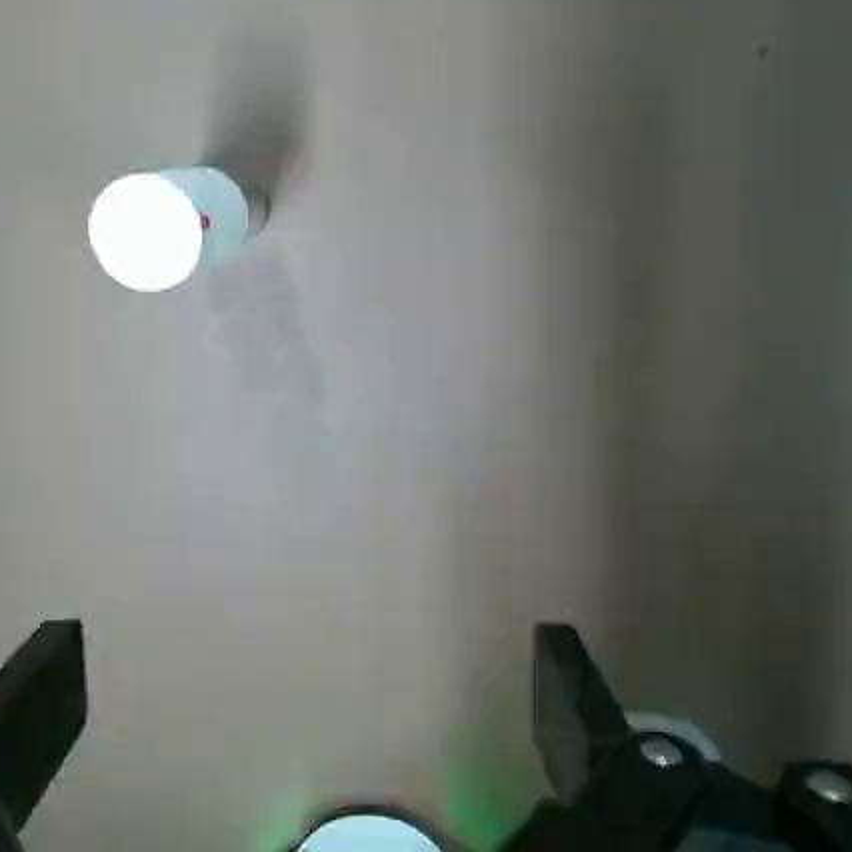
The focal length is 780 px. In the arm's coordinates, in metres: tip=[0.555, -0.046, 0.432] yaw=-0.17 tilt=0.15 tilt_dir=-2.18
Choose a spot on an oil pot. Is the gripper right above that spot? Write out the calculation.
Oil pot: pixel (163, 225)
Where the gripper would land: (391, 298)
Gap right in the image ≈ -0.112 m
Gap up in the image ≈ 0.065 m
Image right, in the arm's axes = (cos(yaw), sin(yaw)) = (cos(-0.17), sin(-0.17)) = (0.986, -0.169)
Image up, in the arm's axes = (-sin(yaw), cos(yaw)) = (0.169, 0.986)
Move = gap right × image right + gap up × image up = -0.112 × (0.986, -0.169) + 0.065 × (0.169, 0.986) = (-0.099, 0.083) m
Target = tip + move = (0.555, -0.046) + (-0.099, 0.083) = (0.456, 0.037) m
Length of the move = √((-0.099)² + 0.083²) = 0.129 m
Lined up (within 0.02 m)? 0.129 ≥ 0.02, so no
